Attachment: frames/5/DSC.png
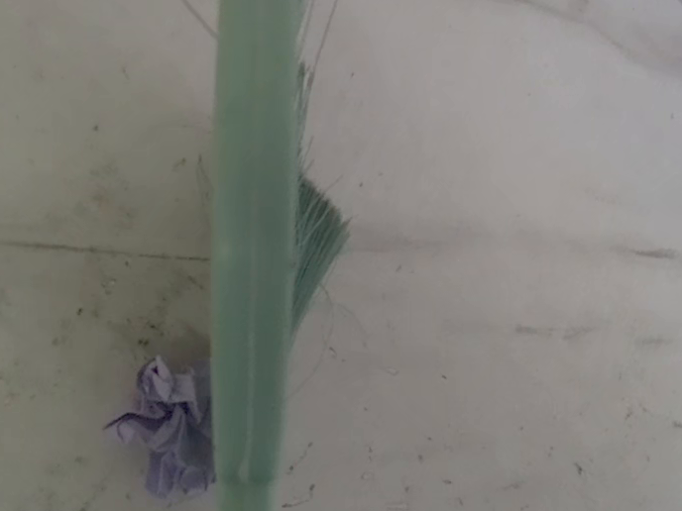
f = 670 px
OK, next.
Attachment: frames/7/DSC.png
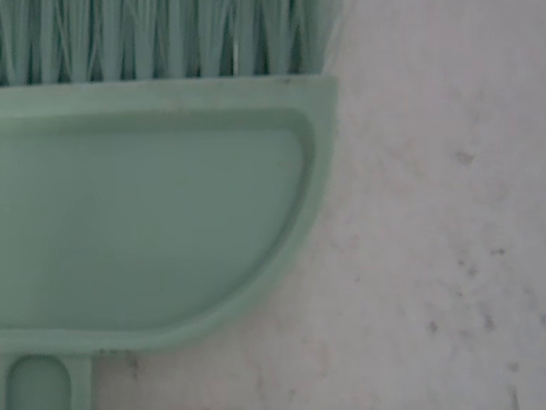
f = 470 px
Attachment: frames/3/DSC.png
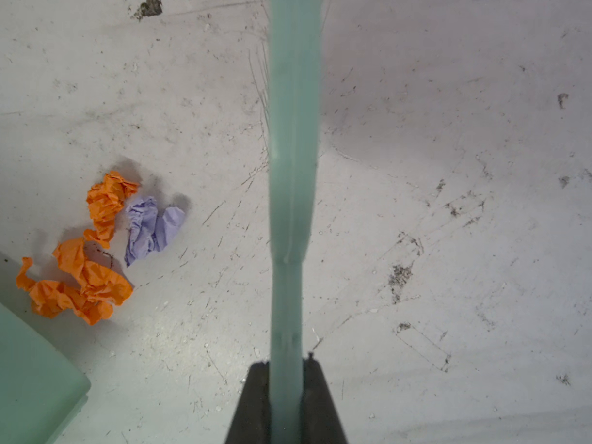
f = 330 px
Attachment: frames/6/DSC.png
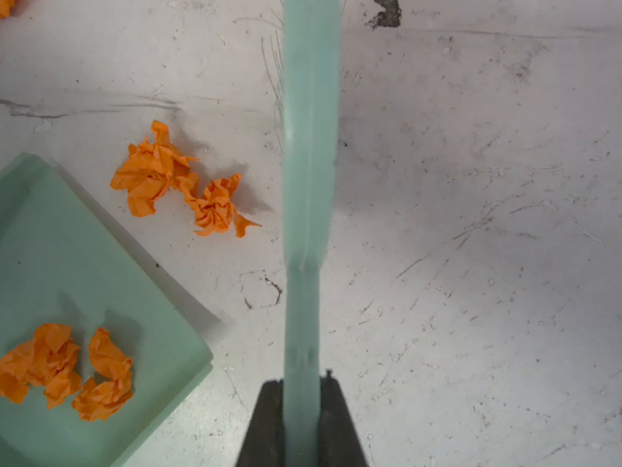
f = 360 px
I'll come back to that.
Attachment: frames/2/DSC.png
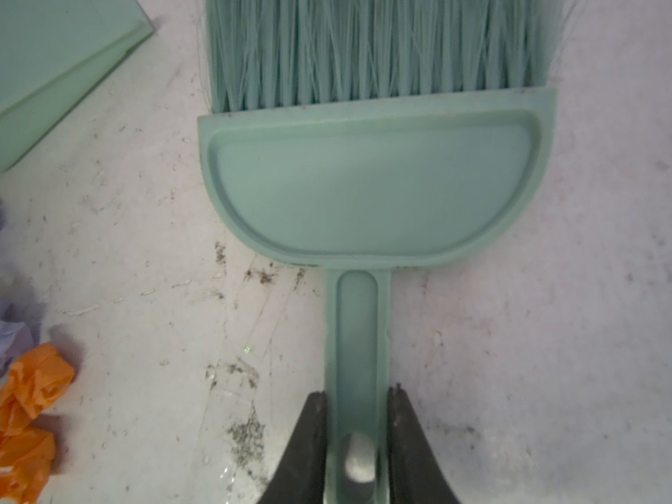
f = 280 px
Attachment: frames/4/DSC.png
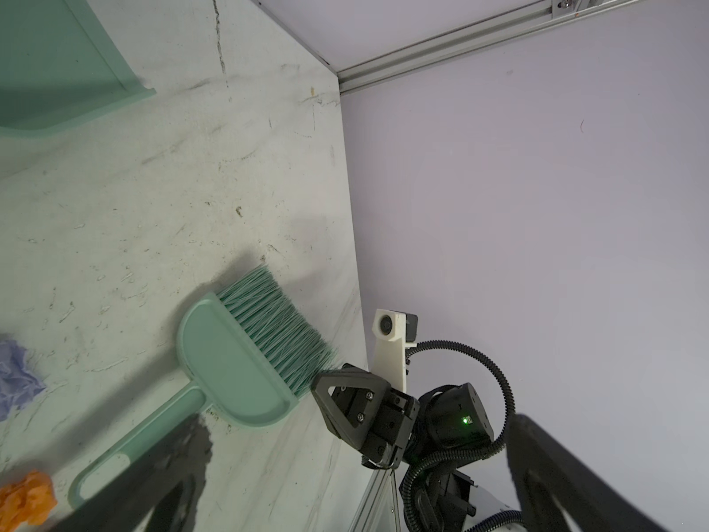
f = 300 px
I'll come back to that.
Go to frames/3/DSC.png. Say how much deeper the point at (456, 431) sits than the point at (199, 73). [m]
About 0.063 meters
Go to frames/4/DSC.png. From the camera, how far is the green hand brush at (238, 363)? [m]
About 0.274 meters
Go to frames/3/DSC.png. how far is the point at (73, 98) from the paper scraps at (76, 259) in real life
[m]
About 0.099 meters
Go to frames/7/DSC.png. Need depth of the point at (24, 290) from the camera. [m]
About 0.093 meters
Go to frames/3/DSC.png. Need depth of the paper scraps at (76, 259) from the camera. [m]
About 0.209 meters
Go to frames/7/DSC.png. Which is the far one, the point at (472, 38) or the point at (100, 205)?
The point at (472, 38)
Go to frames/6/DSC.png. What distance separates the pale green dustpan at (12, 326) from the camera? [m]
About 0.194 meters
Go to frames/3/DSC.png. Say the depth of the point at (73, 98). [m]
About 0.203 meters
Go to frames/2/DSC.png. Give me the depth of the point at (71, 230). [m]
About 0.135 meters
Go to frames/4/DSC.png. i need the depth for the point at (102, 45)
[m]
About 0.204 meters
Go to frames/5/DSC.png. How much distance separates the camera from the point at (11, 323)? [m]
About 0.147 meters
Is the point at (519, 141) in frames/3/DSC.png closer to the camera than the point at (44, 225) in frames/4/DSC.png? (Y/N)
N
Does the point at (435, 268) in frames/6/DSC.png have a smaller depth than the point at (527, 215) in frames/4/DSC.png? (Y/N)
Y
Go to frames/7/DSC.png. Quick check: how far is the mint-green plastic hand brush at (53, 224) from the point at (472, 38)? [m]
About 0.096 meters
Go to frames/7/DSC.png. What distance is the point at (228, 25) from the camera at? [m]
About 0.108 meters
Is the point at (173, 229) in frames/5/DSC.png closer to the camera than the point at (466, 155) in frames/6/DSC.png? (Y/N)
Y
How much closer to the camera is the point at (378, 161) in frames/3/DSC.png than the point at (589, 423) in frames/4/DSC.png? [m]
0.290 meters
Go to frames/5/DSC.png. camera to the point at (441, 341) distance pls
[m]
About 0.232 meters
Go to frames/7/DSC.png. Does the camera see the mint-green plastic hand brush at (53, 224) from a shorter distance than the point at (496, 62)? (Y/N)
Y
